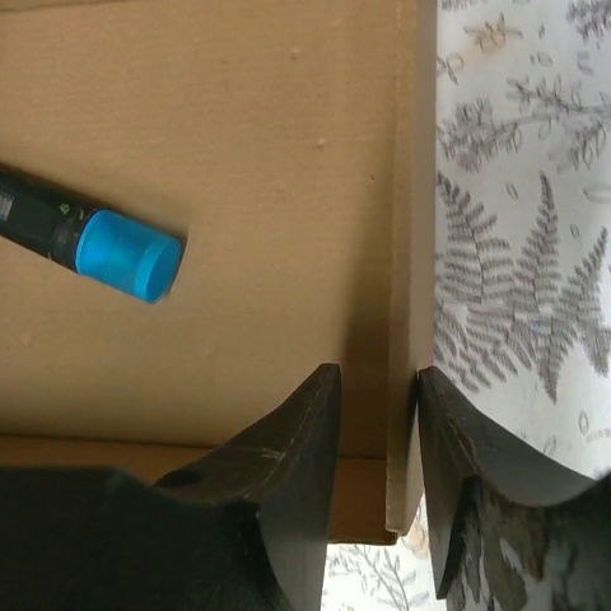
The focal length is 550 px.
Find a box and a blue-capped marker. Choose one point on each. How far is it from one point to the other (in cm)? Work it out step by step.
Box: pixel (227, 115), depth: about 20.9 cm
Blue-capped marker: pixel (103, 245), depth: about 20.1 cm
Gap in the image plane: about 6.6 cm
Depth gap = 20.9 - 20.1 = 0.8 cm
Total distance = sqrt(gap in the image plane^2 + depth gap^2) = sqrt(6.6^2 + 0.8^2) = 6.6 cm
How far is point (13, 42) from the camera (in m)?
0.223
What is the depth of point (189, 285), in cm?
21.2
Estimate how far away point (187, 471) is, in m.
0.079
